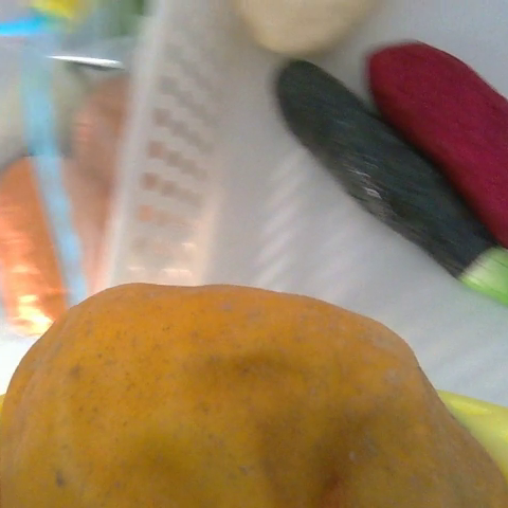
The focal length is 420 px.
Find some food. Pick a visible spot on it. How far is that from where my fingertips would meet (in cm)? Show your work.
Where the fingertips would meet: pixel (232, 412), depth ≈ 9.3 cm
Food: pixel (163, 396), depth ≈ 5.4 cm
Ahead = object depth − fingertip depth = 5.4 − 9.3 = -3.9 cm
Right of the fingertips ≈ -1.0 cm
Down from the fingertips ≈ -1.7 cm
Total distance = √(ahead² + right² + down²) = √((-3.9)² + (-1.0)² + (-1.7)²) = 4.4 cm
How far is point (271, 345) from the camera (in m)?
0.060
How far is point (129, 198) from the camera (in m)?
0.184
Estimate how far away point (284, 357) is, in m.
0.059
